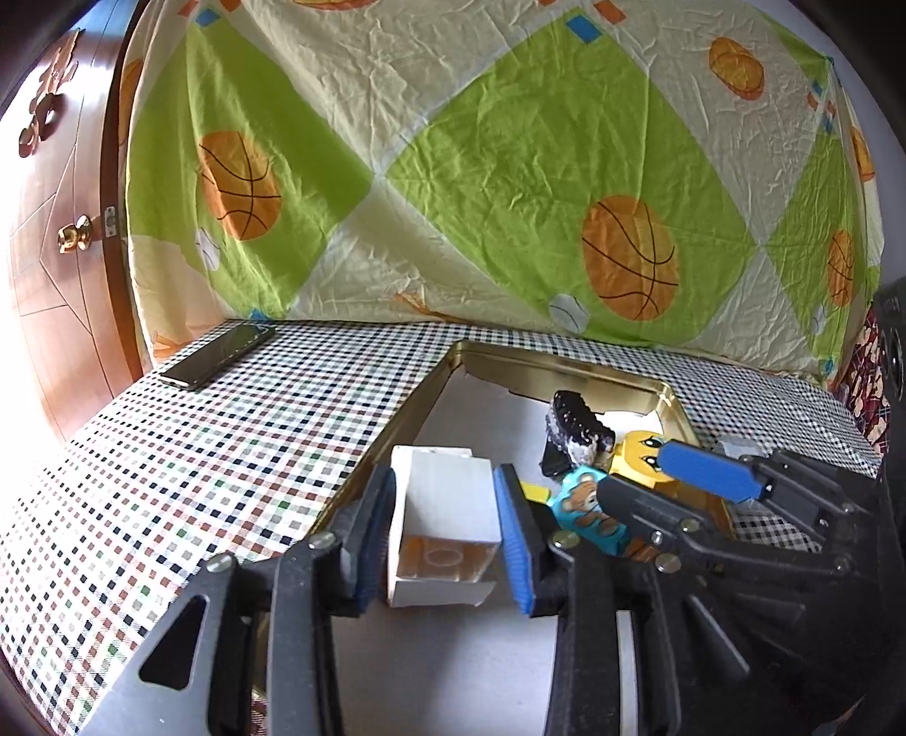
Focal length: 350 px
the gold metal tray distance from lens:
29.7 centimetres
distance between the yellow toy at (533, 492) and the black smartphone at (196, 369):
36.5 centimetres
